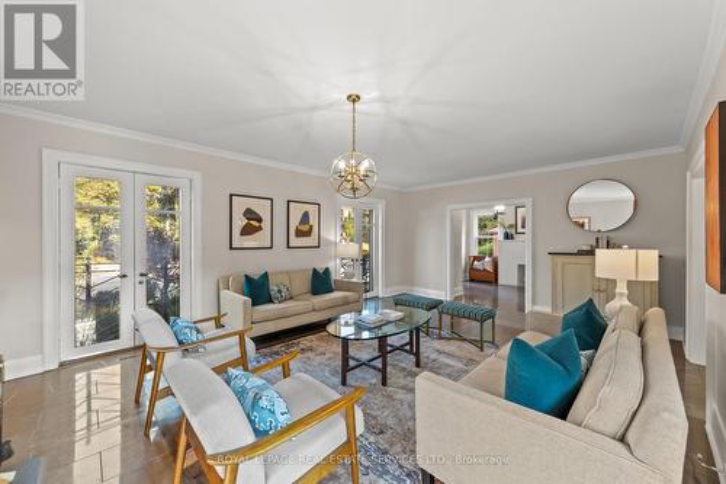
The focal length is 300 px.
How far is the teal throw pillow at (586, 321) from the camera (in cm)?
202.5
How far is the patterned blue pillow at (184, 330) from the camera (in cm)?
235.0
